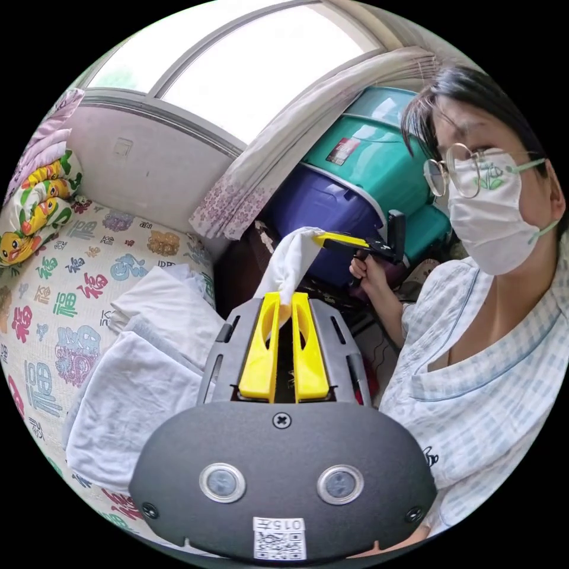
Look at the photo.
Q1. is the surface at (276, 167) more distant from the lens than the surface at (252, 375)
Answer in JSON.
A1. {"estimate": true}

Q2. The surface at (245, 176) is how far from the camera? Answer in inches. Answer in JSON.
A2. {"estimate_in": 22.6}

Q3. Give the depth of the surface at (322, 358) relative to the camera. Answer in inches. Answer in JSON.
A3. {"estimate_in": 2.9}

